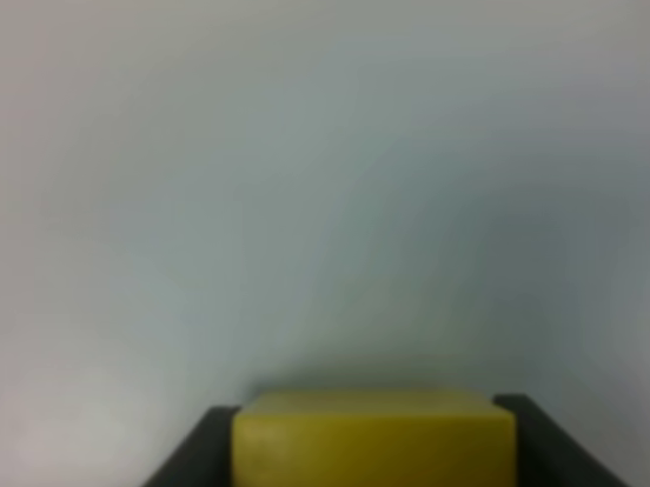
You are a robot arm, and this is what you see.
Question: Give me the depth of the yellow cube at [373, 471]. Answer in a sentence.
Answer: The camera is separated from the yellow cube at [373, 471] by 10 cm.

Question: What depth does the camera see the spot at pixel [516, 11] at? Answer in a sentence.
Answer: The z-distance from the camera to the spot at pixel [516, 11] is 15 cm.

Question: What depth would a depth sensor at the camera report for the spot at pixel [338, 307]? Answer in a sentence.
Answer: The spot at pixel [338, 307] appears at a camera distance of 14 cm.

Question: depth from camera for the spot at pixel [396, 365]
Answer in a sentence.
Answer: From the lens, the spot at pixel [396, 365] is about 14 cm away.

Question: Under 6 cm from the camera, the spot at pixel [372, 391]? Reply YES or NO.
Answer: NO

